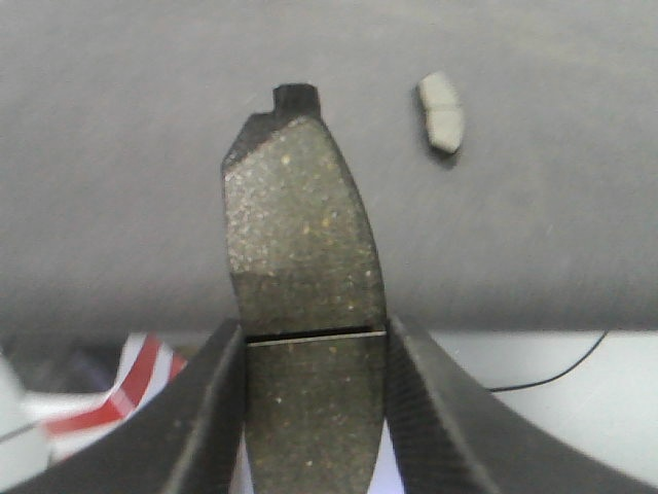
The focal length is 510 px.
**Which is closer to where the photo was taken from, the spot at (x=460, y=456) or the spot at (x=254, y=93)?**
the spot at (x=460, y=456)

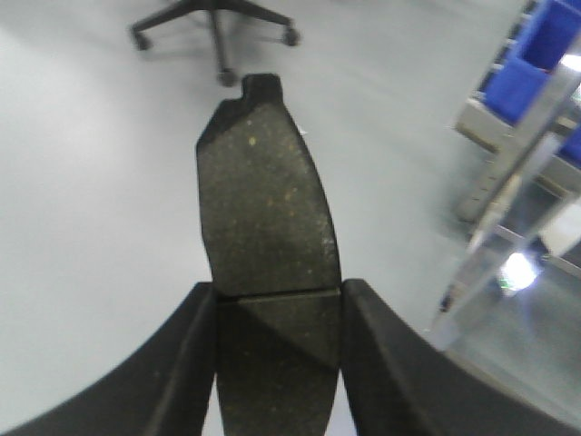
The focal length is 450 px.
**Which is closer to where the photo was taken from, the spot at (x=295, y=58) or the spot at (x=23, y=95)?**
the spot at (x=23, y=95)

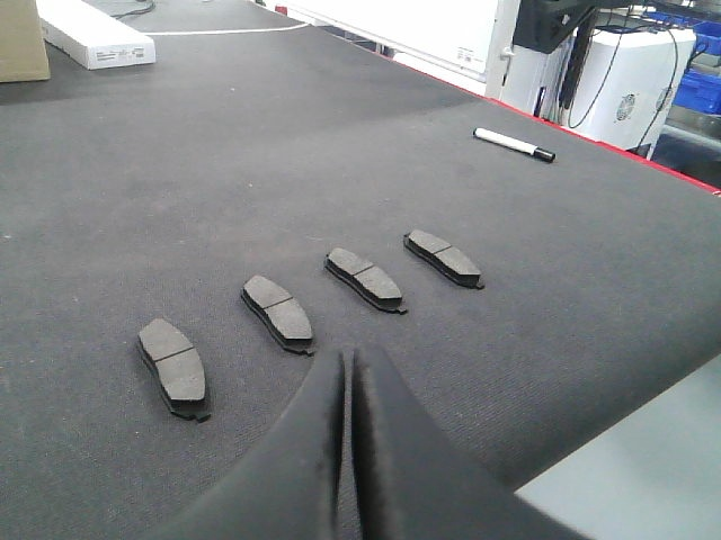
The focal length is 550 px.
**Which is closer to where the photo was taken from, the spot at (x=290, y=136) or the spot at (x=44, y=204)?**
the spot at (x=44, y=204)

